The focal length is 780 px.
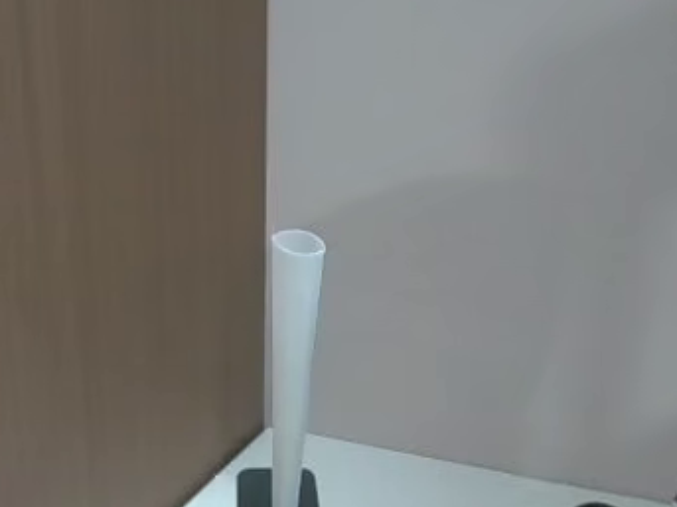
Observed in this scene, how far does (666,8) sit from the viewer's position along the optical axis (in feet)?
1.92

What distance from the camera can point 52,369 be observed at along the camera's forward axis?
1.474 ft

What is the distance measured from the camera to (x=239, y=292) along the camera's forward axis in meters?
0.70

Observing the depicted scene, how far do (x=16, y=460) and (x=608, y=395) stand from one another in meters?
0.49

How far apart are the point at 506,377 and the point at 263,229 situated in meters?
0.26

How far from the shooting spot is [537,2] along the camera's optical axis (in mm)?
606

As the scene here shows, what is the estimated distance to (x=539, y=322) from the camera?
67.7 cm

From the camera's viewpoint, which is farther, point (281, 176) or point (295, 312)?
point (281, 176)

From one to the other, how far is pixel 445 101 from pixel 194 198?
0.707 feet

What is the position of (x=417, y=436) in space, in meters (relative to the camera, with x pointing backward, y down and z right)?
(-0.747, 0.176, 0.075)

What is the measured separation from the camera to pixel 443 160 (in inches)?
25.99

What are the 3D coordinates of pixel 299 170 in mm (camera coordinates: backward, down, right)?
(-698, -73, -36)

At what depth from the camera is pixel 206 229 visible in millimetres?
626

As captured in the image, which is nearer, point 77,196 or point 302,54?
point 77,196

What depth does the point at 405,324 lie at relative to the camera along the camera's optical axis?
2.343ft

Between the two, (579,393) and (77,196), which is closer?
(77,196)

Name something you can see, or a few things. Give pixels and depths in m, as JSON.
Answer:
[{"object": "straw", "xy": [297, 399], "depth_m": 0.143}]

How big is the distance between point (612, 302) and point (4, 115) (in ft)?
1.60
